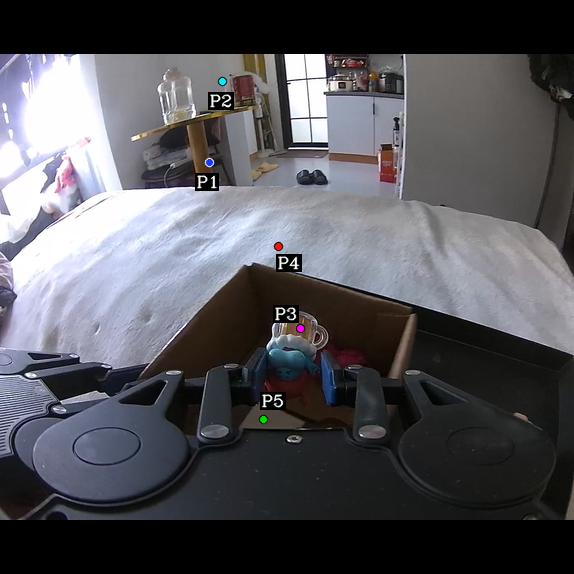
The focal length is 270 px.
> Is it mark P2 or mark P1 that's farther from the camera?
Mark P2 sits farther back.
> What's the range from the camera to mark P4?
Depth: 17 inches.
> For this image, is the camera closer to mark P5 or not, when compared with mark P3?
Nope.
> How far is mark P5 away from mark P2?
Straight line: 71 inches.
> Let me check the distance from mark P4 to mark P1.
30 inches
